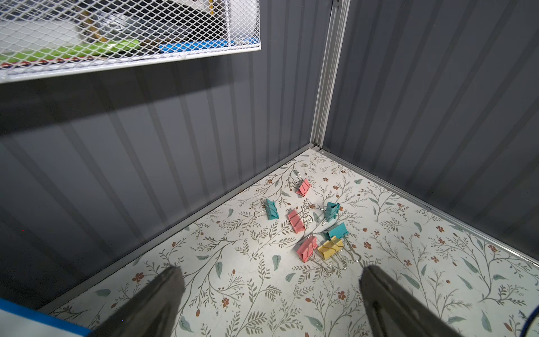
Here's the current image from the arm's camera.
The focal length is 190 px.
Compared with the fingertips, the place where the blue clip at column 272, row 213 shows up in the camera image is higher.
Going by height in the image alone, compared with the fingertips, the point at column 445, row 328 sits lower.
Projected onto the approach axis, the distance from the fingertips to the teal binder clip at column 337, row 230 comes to 26.2 cm.
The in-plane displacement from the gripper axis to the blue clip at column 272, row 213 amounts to 0.8 cm to the right and 21.9 cm down.
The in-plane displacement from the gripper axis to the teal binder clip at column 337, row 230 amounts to 15.7 cm to the right and 22.7 cm down.
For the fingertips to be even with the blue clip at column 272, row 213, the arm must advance 31.0 cm.
